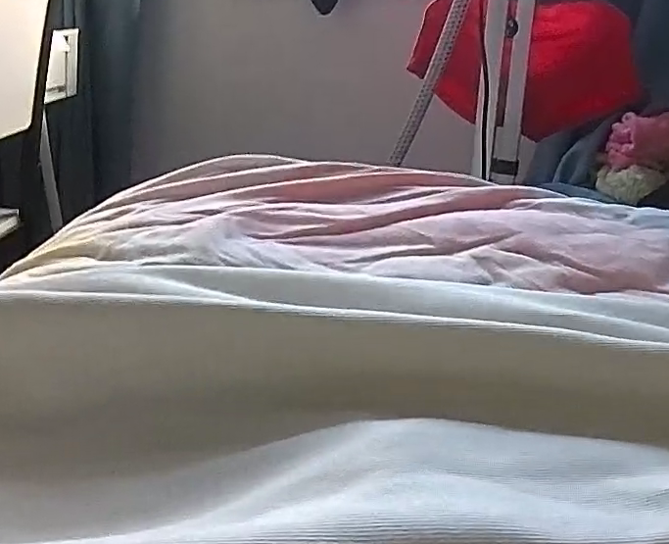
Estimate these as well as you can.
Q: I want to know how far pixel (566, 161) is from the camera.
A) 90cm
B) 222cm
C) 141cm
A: C)
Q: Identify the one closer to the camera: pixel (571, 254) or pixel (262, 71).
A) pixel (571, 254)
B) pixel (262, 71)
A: A)
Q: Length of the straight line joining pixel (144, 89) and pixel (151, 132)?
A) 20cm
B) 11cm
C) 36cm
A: B)
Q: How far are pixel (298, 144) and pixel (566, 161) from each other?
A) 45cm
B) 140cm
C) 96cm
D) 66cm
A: D)
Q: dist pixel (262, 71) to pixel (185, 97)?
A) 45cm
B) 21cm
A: B)
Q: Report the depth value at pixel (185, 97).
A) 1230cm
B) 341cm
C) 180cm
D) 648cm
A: C)
